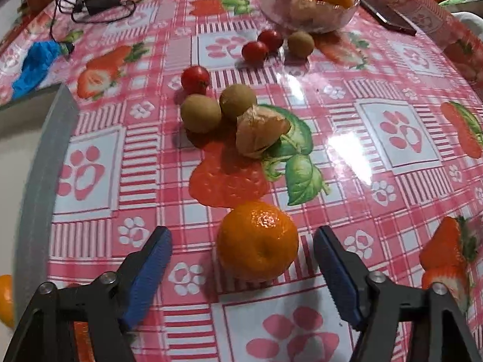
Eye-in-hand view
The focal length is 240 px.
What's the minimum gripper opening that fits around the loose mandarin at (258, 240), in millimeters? Something like 36mm.
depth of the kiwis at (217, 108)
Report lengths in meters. That's 0.142m.
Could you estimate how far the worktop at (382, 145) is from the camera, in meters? I'd say 0.154m.
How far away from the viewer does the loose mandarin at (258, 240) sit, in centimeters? Somewhere near 9.3cm.
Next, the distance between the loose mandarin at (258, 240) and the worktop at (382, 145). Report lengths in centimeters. Around 12.5cm.
